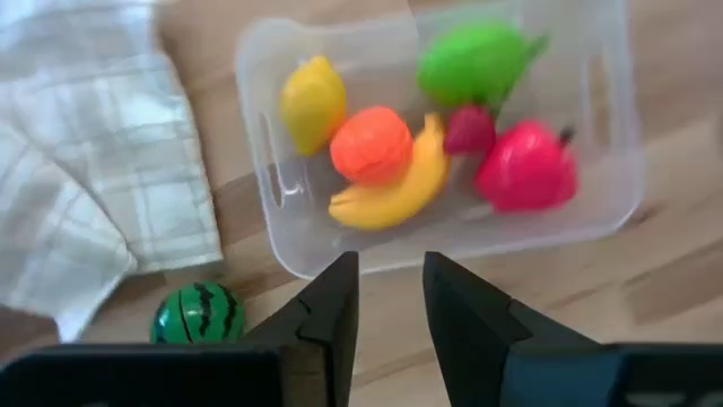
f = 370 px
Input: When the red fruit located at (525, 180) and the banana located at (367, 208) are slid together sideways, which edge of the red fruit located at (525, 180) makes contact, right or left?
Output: left
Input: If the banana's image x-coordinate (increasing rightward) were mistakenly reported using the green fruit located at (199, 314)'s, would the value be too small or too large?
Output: too small
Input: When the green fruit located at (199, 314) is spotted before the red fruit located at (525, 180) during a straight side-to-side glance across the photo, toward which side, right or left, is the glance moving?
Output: right
